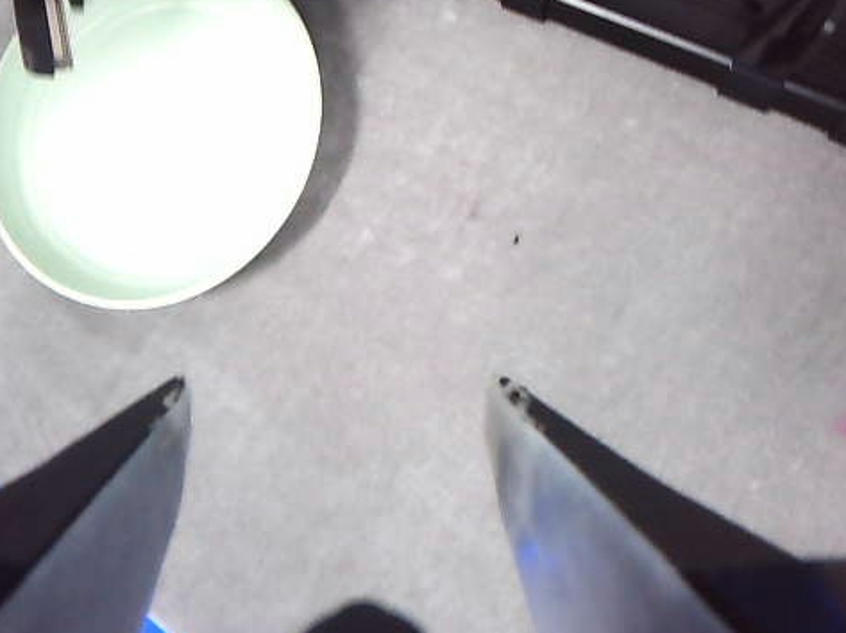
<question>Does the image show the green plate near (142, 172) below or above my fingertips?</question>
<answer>above</answer>
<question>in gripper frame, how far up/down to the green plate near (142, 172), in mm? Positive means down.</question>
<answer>54</answer>
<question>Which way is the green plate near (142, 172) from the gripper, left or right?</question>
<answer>left</answer>
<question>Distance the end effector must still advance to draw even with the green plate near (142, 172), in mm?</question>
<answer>320</answer>
